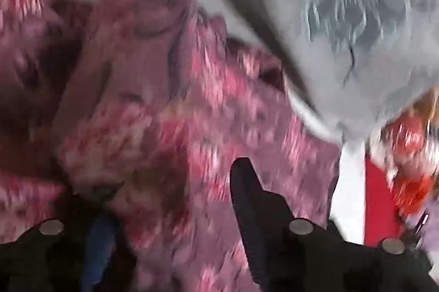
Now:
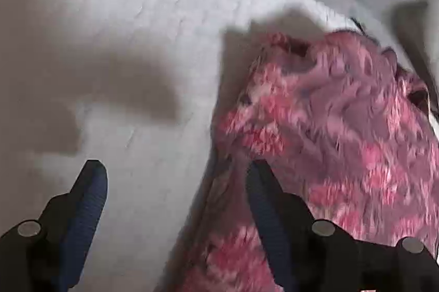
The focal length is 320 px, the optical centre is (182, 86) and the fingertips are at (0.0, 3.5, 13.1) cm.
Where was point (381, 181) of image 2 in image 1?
[202, 170]
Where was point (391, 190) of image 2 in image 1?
[222, 181]
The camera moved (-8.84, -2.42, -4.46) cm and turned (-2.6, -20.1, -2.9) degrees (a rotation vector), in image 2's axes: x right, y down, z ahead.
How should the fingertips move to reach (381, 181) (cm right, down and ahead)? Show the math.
In image 1: (202, 170)
Lens distortion: too large to triangulate
Depth: about 20.9 cm
Right of the camera: about 15.7 cm
Down from the camera: about 7.6 cm
Offset = (right, down, depth) - fingertips = (15.7, 7.6, 20.9) - (0.0, 3.5, 13.1) = (15.7, 4.1, 7.8) cm
Between the fingers? no
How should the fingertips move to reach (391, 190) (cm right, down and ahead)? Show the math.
In image 1: (222, 181)
Lens distortion: too large to triangulate
Depth: about 21.6 cm
Right of the camera: about 17.5 cm
Down from the camera: about 8.7 cm
Offset = (right, down, depth) - fingertips = (17.5, 8.7, 21.6) - (0.0, 3.5, 13.1) = (17.5, 5.2, 8.5) cm
Between the fingers? no
